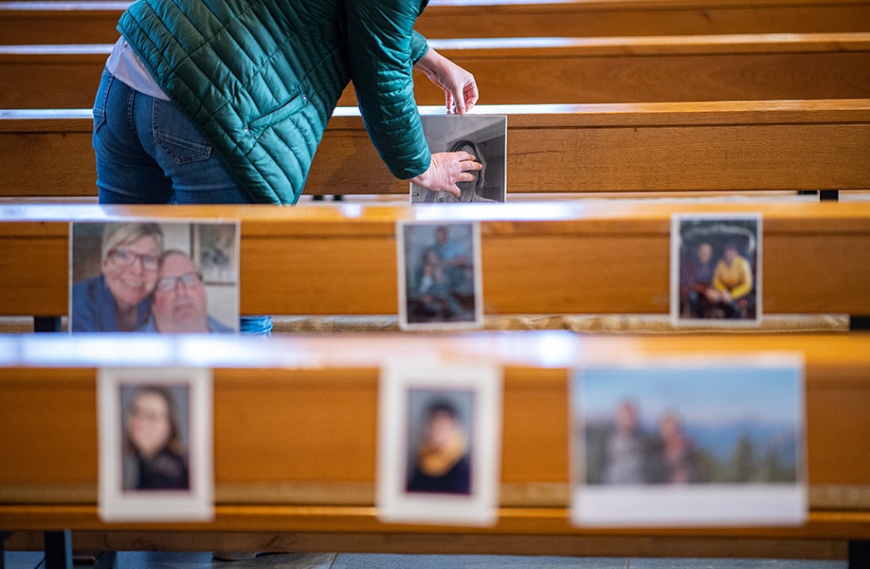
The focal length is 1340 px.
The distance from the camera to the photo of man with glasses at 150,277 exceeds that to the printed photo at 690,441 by 0.44 meters.
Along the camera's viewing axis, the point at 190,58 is 2.82 meters out.
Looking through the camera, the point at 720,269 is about 2.10 meters away.
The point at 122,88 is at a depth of 2.93 meters.
